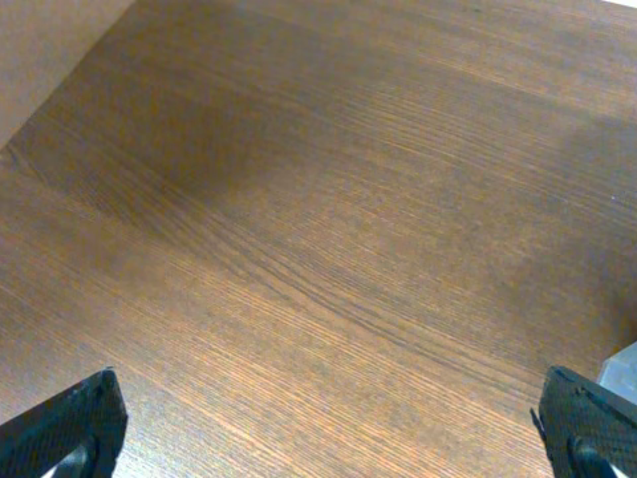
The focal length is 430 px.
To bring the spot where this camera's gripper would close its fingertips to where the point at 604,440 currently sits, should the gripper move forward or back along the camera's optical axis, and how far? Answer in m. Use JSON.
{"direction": "back", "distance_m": 0.024}

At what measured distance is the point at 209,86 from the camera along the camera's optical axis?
1.501 ft

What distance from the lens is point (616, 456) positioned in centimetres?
6.9

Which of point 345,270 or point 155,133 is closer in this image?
point 345,270

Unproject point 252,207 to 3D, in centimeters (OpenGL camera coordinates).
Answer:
(-5.9, 2.8, -39.0)

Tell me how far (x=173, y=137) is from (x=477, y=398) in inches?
14.24

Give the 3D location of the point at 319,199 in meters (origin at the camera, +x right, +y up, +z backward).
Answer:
(0.001, 0.035, -0.385)

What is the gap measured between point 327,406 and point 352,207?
6.46 inches

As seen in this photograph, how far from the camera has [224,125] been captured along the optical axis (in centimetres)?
43.3

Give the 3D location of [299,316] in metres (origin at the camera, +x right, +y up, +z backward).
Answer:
(-0.015, -0.062, -0.344)

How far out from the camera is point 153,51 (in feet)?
1.612

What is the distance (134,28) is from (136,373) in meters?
0.397

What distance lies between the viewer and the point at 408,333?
1.070 ft

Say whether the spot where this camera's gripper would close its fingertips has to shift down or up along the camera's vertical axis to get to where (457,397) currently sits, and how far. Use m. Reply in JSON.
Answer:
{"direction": "down", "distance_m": 0.080}

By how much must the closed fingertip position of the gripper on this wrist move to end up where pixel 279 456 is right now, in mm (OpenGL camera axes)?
(-31, -119, -209)

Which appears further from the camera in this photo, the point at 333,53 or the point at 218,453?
the point at 333,53

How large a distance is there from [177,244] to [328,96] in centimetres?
20.5

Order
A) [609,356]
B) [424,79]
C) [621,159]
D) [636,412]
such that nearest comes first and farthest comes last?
[636,412] → [609,356] → [621,159] → [424,79]

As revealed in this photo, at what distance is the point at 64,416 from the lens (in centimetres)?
7.7

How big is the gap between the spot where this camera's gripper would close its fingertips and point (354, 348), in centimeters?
23.9

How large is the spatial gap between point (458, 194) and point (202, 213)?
0.749ft

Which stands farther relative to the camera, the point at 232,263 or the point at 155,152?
the point at 155,152

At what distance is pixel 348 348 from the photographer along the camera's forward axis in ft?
1.077

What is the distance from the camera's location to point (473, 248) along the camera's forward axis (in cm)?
34.7

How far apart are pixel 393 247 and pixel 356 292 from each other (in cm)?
5.0

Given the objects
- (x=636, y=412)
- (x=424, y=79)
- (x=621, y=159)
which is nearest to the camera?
(x=636, y=412)

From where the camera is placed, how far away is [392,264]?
35.1cm
